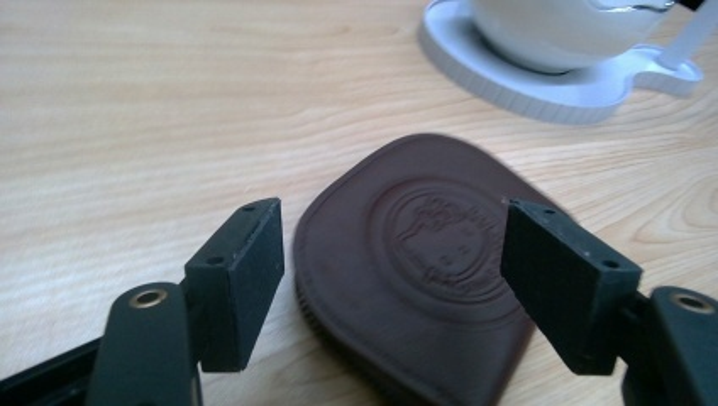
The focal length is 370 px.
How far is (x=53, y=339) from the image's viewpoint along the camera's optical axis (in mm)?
112

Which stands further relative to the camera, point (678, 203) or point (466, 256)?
point (678, 203)

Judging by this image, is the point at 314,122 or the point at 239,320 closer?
the point at 239,320

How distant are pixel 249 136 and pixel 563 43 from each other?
0.20 meters

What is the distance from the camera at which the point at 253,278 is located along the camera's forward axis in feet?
0.25

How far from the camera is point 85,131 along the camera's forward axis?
166 millimetres

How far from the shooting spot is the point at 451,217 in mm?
138

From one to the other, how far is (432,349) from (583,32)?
218 mm

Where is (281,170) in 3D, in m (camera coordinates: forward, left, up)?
(0.175, 0.037, 0.016)

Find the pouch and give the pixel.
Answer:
(424, 279)

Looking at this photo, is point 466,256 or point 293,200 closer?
point 466,256

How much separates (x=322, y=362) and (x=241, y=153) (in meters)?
0.10

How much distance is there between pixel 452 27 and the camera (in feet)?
0.93

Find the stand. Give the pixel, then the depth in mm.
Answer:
(542,90), 248 mm

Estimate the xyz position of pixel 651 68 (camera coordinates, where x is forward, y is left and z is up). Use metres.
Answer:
(0.309, -0.248, 0.115)

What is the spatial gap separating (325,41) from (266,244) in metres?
0.21

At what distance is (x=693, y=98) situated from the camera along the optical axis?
0.32 metres

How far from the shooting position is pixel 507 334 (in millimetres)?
117

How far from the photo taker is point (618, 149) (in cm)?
24.5
